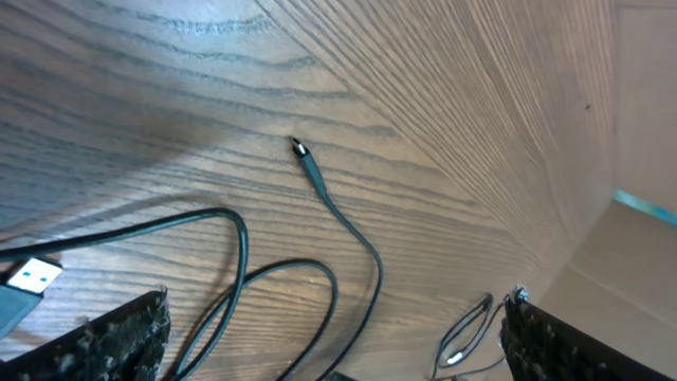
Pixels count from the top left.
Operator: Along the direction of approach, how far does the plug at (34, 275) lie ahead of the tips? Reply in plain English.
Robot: The axial distance from the jaws to the plug at (34, 275) is 0.03 metres.
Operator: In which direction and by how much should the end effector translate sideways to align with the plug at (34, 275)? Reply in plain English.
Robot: The off-center distance of the plug at (34, 275) from the gripper centerline is 0.12 metres to the left.
